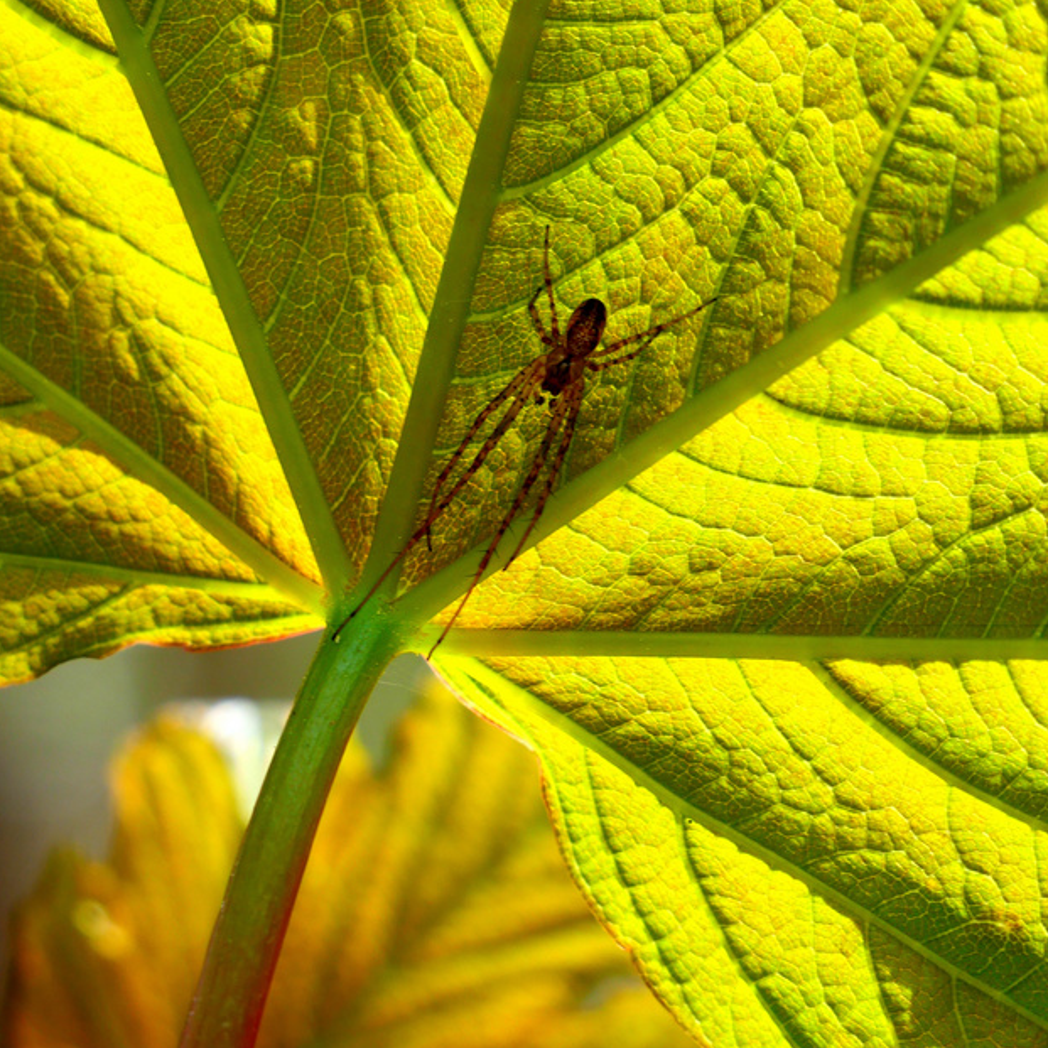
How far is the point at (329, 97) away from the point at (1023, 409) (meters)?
0.04 metres.

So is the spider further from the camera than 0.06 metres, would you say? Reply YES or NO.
YES.

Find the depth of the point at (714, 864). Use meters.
0.12 metres.

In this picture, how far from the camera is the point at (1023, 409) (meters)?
0.11 metres.

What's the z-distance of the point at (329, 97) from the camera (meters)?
0.11 metres.

